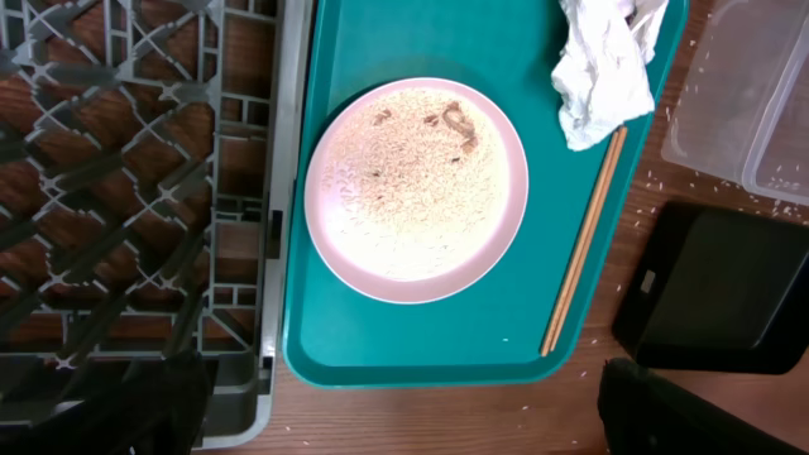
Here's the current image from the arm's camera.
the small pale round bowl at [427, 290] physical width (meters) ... 0.19
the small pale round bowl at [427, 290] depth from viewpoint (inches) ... 15
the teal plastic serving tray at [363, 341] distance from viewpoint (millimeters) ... 384
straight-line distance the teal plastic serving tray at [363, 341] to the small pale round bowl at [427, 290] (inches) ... 3
